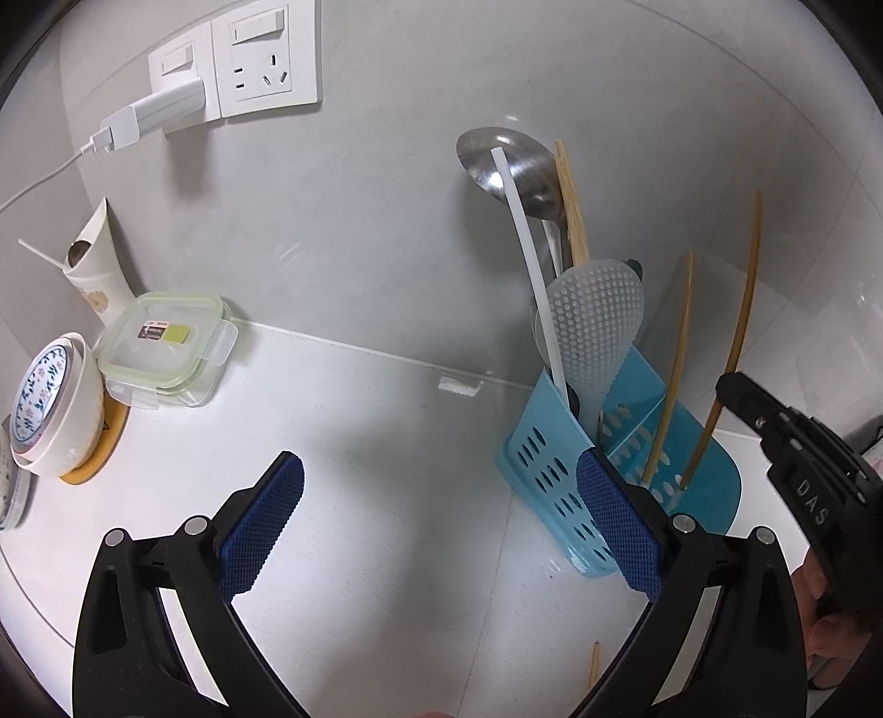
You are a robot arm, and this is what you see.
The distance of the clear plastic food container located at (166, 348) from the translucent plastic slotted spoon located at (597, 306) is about 0.367 m.
